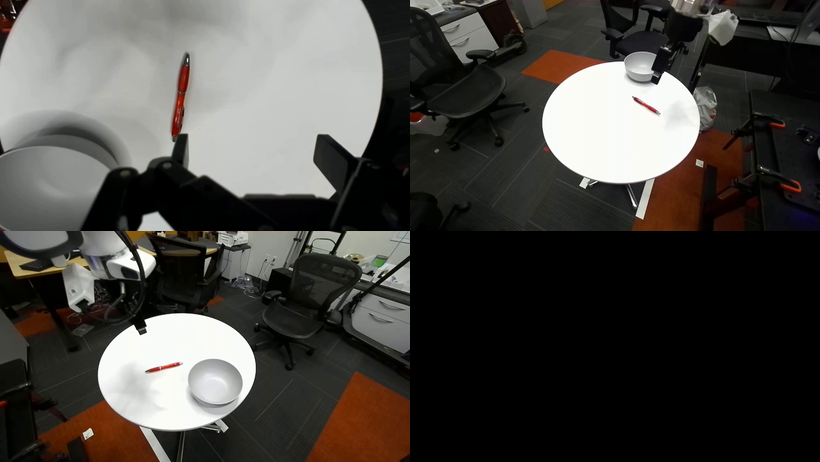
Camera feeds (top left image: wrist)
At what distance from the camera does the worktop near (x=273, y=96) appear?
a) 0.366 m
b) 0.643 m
a) 0.366 m
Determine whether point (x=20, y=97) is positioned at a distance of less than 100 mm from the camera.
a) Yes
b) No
b) No
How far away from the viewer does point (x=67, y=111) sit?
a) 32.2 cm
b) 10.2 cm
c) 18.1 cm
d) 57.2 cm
a) 32.2 cm
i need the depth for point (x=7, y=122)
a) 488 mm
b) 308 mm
b) 308 mm
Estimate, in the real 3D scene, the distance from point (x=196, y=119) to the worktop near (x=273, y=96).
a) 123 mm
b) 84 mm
a) 123 mm
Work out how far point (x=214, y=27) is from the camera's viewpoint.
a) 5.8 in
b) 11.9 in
b) 11.9 in
